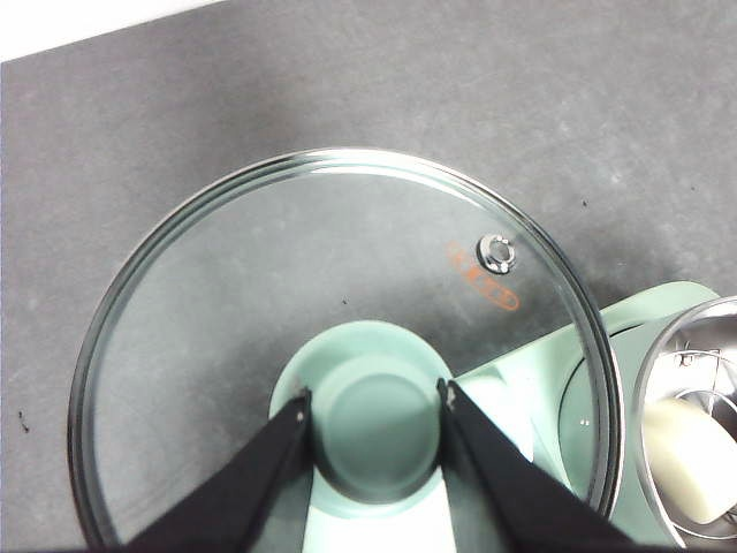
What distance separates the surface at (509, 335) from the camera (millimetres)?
Around 409 millimetres
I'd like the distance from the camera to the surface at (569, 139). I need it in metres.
Around 0.461 metres
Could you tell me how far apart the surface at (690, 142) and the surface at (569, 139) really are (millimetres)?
Around 114 millimetres
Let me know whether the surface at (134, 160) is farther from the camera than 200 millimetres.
Yes
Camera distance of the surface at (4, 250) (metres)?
Around 0.383 metres
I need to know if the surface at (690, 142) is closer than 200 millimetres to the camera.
No
